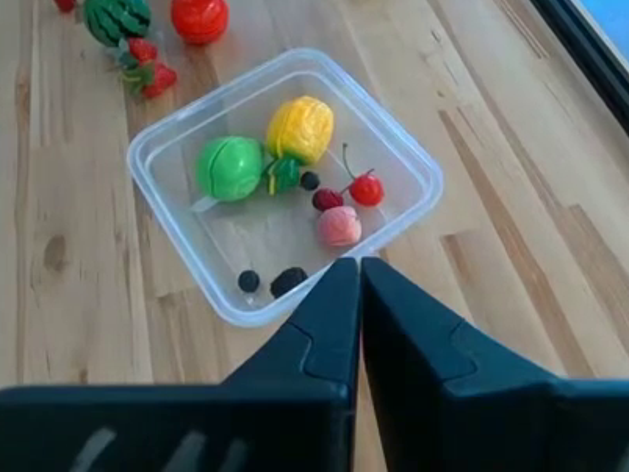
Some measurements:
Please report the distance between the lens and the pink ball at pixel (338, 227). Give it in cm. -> ~37.4cm
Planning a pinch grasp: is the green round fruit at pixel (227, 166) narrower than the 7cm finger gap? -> yes
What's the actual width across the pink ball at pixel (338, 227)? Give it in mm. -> ~31mm
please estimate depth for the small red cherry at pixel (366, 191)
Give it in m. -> ~0.392m
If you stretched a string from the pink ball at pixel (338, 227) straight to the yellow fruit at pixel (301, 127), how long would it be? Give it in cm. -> ~8.2cm
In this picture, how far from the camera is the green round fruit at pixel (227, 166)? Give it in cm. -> ~38.2cm
